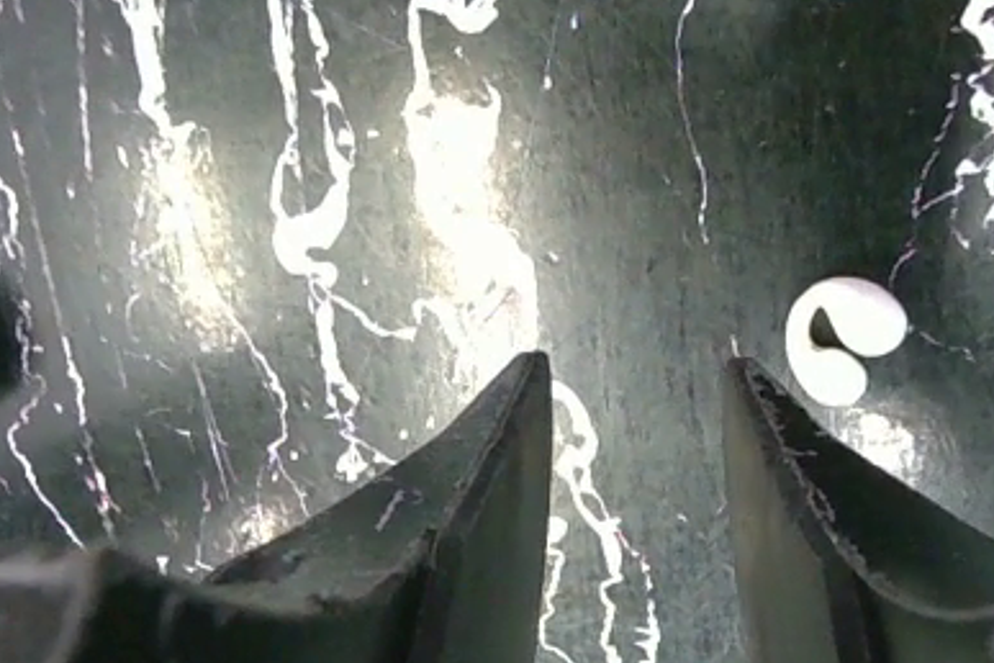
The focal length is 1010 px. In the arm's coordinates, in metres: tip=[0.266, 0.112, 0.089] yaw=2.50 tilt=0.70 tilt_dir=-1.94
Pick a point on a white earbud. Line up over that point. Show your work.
White earbud: pixel (864, 312)
Where the gripper would land: (712, 262)
Offset right in the picture ≈ 0.034 m
Offset up in the picture ≈ -0.007 m
Picture right, in the arm's axes = (cos(yaw), sin(yaw)) = (cos(2.50), sin(2.50)) = (-0.801, 0.598)
Picture up, in the arm's axes = (-sin(yaw), cos(yaw)) = (-0.598, -0.801)
Move = offset right × picture right + offset up × picture up = 0.034 × (-0.801, 0.598) + (-0.007) × (-0.598, -0.801) = (-0.023, 0.026) m
New position = tip + move = (0.266, 0.112) + (-0.023, 0.026) = (0.243, 0.138) m
Length of the move = √((-0.023)² + 0.026²) = 0.035 m
Already lined up (within 0.02 m)? 0.035 ≥ 0.02, so no
